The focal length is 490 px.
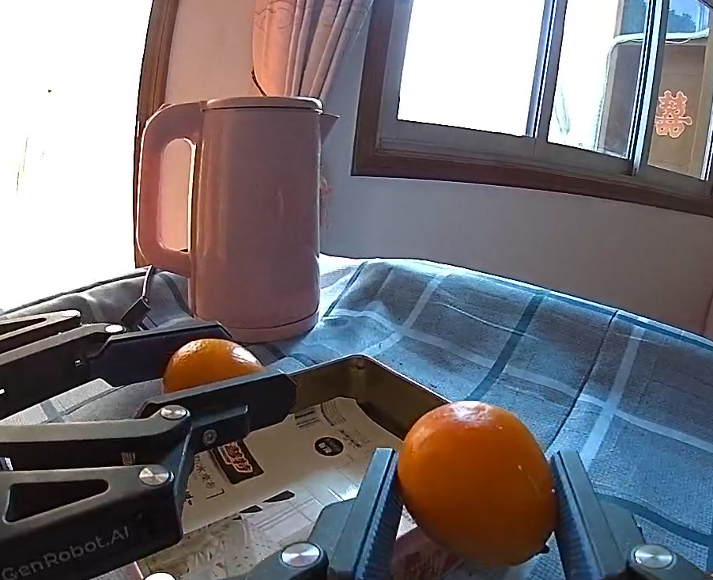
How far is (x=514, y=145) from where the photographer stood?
4.591ft

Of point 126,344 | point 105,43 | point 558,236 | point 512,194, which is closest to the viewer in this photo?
point 126,344

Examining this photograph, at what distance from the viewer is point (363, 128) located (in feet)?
3.88

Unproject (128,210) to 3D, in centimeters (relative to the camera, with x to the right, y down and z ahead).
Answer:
(-56.4, -19.7, 108.3)

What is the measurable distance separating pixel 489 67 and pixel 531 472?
148.2 centimetres

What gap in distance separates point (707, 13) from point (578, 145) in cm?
110.2

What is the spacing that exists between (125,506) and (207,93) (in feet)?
3.68

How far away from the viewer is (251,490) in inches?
10.27

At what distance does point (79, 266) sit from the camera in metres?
1.06

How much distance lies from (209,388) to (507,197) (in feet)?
4.47

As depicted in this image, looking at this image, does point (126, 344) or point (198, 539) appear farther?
point (198, 539)

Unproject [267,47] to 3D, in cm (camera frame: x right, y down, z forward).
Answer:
(-22.5, -54.0, 99.1)

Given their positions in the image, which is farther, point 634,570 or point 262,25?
point 262,25

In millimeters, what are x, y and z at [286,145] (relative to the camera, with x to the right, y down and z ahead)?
(-68, -131, 430)

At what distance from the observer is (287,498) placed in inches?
10.13

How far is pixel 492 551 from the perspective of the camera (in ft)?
0.29

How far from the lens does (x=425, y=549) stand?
0.609 ft

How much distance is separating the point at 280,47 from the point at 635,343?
0.95 metres

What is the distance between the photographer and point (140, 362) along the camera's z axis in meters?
0.17

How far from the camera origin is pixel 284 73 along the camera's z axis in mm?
1001

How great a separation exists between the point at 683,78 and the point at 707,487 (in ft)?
6.92

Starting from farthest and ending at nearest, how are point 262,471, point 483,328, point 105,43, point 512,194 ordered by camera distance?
point 512,194, point 105,43, point 483,328, point 262,471
